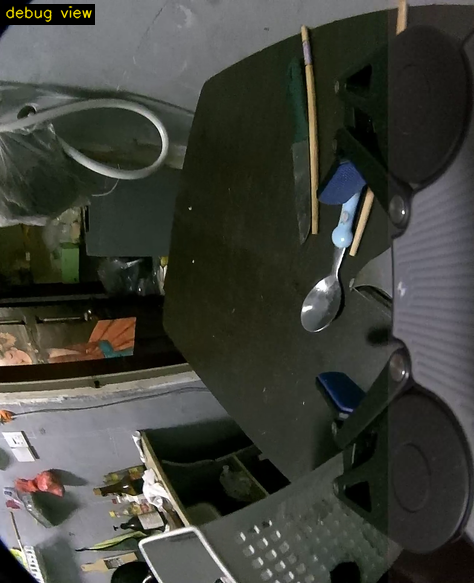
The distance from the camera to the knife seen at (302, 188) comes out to 0.222 metres.
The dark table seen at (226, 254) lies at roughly 0.325 metres from the camera.
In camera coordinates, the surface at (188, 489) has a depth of 0.907 metres.
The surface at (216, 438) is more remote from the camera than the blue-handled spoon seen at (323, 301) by 0.933 metres.
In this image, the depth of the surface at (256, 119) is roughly 0.268 metres.
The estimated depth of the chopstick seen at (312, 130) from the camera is 0.201 metres.
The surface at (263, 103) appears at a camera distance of 0.258 metres.
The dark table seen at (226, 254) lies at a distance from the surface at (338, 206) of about 0.164 metres.
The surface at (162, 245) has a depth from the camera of 1.112 metres.
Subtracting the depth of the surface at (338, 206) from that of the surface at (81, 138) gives 0.268 metres.
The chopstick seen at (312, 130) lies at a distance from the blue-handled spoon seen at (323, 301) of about 0.146 metres.
